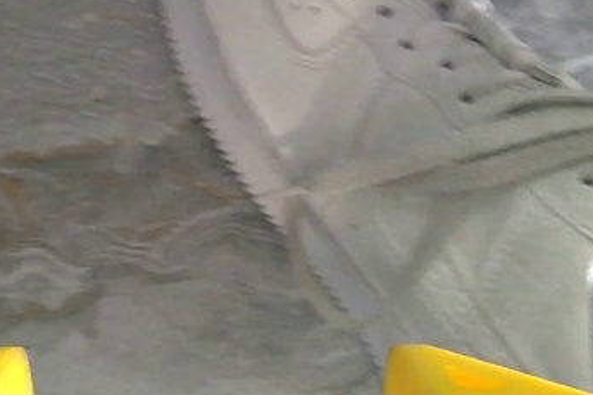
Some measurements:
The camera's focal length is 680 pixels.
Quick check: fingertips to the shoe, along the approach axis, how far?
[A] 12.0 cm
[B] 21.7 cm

[A] 12.0 cm

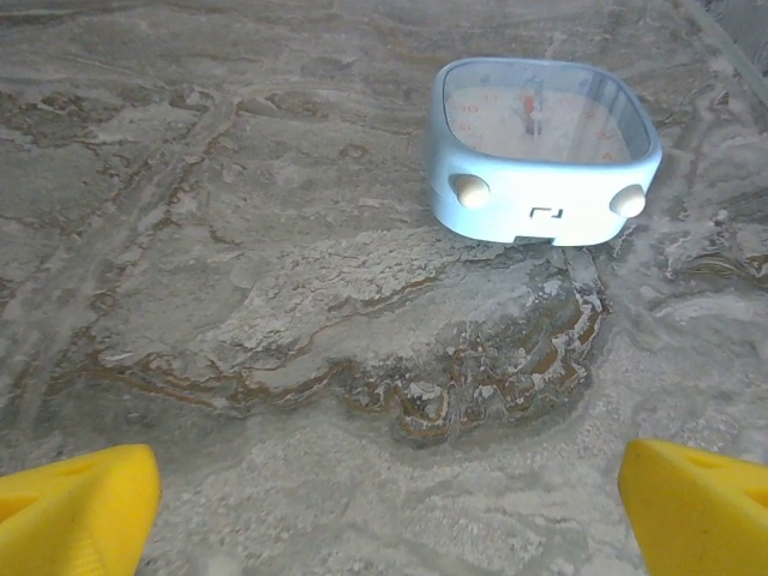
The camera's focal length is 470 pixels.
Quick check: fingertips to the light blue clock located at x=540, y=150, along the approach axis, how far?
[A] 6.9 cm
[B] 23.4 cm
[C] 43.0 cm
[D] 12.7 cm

[D] 12.7 cm

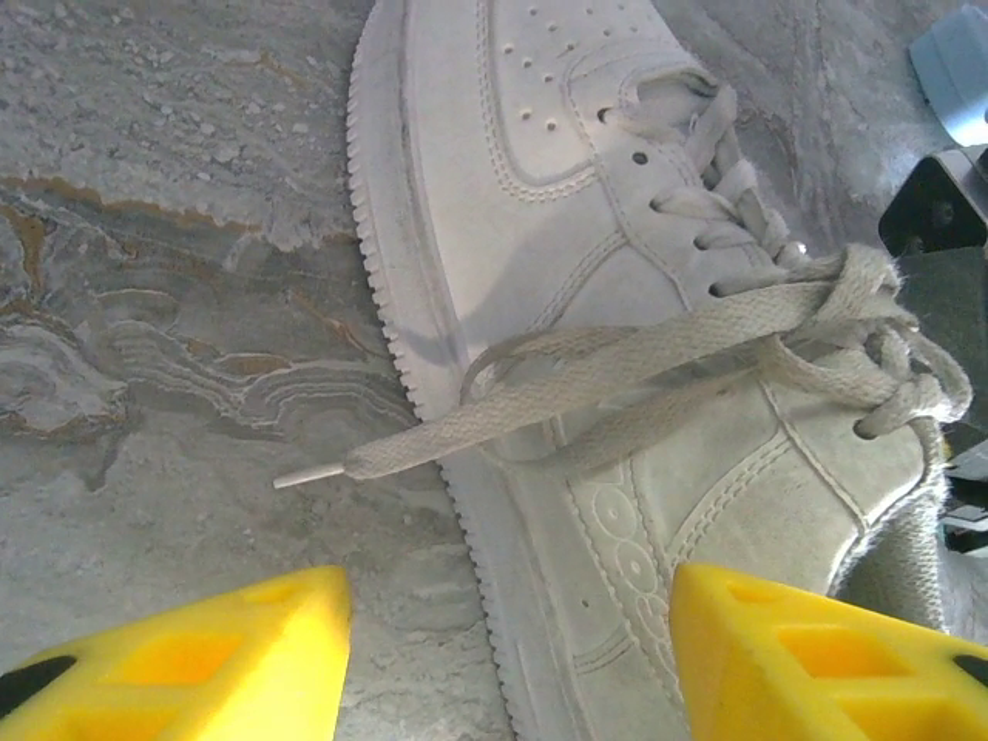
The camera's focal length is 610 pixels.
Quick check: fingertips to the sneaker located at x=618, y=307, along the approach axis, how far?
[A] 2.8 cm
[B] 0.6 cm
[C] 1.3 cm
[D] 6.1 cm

[D] 6.1 cm

